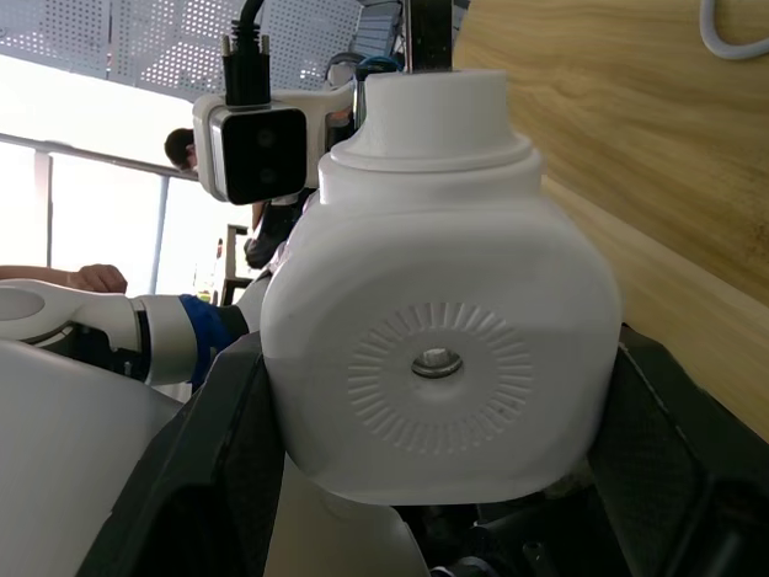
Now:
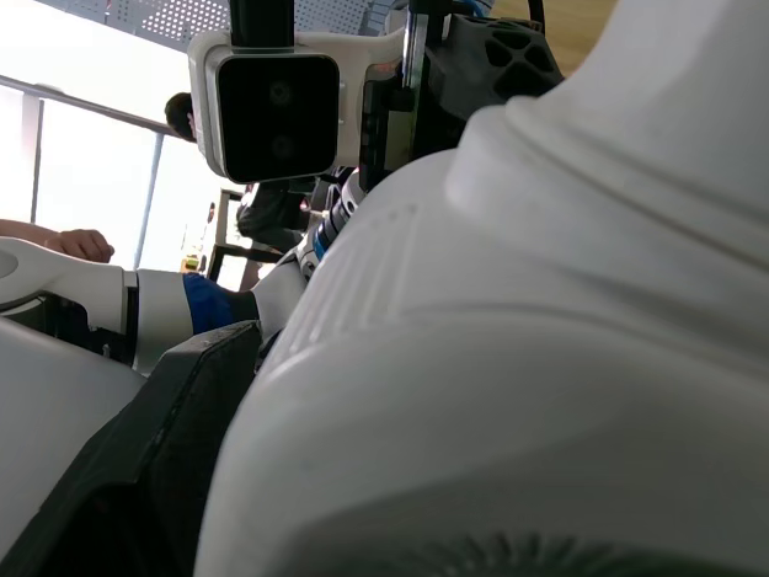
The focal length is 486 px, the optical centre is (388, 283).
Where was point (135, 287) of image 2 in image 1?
[143, 310]
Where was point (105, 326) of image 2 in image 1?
[124, 346]
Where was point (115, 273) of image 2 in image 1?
[123, 301]
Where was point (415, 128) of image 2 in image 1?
hidden
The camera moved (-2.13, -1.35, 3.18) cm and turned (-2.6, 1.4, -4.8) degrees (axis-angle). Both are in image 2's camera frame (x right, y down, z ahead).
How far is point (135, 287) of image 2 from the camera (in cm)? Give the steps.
In image 1: (143, 310)
Lens distortion: small
Corrected for the turn = (143, 310) rotated by (2.6, -1.4, 4.8) degrees = (128, 267)
Disparity in y = 267 - 287 = -20 px
Pixels from centre = 267 - 283 = -16 px
Depth = (focal length · move down - pixels from centre · move ahead) / disparity = (486 · (-1.35) - (-16) · 3.18) / (-20) = (-656.1 - (-50.88)) / (-20) = -605.22 / (-20) = 30.3 cm
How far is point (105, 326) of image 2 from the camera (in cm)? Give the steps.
In image 1: (124, 346)
Lens distortion: small
Corrected for the turn = (124, 346) rotated by (2.6, -1.4, 4.8) degrees = (106, 301)
Disparity in y = 301 - 326 = -25 px
Pixels from centre = 301 - 283 = 18 px
Depth = (focal length · move down - pixels from centre · move ahead) / disparity = (486 · (-1.35) - 18 · 3.18) / (-25) = (-656.1 - 57.24) / (-25) = -713.34 / (-25) = 28.5 cm
